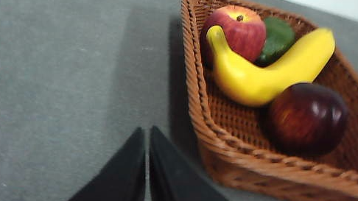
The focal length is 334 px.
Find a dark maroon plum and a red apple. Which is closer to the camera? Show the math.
Dark maroon plum: at (306, 117), depth ≈ 27.5 cm
Red apple: at (238, 30), depth ≈ 34.4 cm
Comparison: 27.5 < 34.4
Closer: dark maroon plum
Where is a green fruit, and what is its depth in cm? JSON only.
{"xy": [278, 37], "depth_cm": 39.4}
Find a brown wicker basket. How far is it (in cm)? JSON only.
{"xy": [201, 123], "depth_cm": 22.6}
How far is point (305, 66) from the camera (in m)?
0.348
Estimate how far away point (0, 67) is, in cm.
30.8
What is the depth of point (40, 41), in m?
0.359
